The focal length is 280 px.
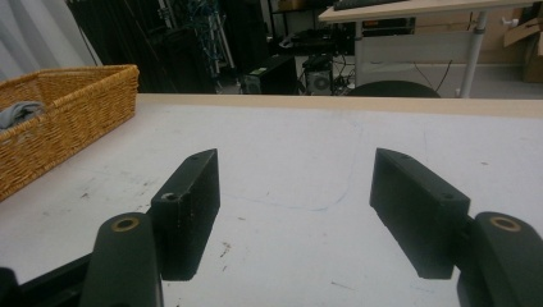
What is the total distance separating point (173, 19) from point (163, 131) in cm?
221.4

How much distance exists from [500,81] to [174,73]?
83.48 inches

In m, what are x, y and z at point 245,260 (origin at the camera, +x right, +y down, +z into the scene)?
(-0.021, 0.087, 0.225)

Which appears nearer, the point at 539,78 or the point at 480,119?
the point at 480,119

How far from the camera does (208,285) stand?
0.693ft

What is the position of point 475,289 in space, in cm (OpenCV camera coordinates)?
(4.5, 3.0, 6.0)

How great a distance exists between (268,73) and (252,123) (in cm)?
130.1

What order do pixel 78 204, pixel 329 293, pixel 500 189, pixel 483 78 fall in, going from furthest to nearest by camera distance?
pixel 483 78
pixel 78 204
pixel 500 189
pixel 329 293

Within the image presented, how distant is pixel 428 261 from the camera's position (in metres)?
0.072

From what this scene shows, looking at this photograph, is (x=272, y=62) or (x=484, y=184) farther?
(x=272, y=62)

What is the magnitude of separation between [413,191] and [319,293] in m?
0.145

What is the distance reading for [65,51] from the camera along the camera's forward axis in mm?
1548

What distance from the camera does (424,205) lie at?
0.239 feet

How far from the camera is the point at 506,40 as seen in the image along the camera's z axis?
5.796 ft

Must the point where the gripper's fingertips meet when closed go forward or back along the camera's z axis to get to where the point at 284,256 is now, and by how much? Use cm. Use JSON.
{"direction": "forward", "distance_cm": 11.0}

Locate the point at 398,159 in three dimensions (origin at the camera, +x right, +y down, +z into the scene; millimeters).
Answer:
(42, 2, 91)

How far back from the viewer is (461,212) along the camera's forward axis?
2.63 inches

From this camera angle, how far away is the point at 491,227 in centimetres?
6.1

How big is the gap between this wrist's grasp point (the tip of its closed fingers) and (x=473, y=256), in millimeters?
64

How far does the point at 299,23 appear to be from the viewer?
10.134 ft

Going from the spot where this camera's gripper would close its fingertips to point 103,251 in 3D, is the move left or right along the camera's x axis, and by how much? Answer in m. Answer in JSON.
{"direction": "left", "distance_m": 0.043}

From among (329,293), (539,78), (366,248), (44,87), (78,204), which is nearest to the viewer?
(329,293)

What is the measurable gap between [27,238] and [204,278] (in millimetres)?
212

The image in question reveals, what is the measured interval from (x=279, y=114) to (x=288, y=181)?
6.33 inches

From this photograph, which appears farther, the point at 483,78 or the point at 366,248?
the point at 483,78

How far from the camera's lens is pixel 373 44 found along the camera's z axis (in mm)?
1611

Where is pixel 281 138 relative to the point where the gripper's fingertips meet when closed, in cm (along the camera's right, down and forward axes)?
(0.4, -2.5, 25.8)
